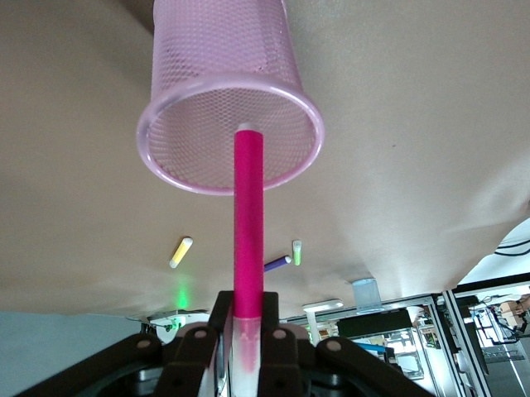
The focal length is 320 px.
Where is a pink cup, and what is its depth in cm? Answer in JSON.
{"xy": [186, 145], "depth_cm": 19.3}
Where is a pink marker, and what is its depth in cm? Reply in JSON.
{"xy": [247, 215], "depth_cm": 15.0}
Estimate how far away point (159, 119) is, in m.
0.163
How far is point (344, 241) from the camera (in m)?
0.643
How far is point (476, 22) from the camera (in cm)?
22.2
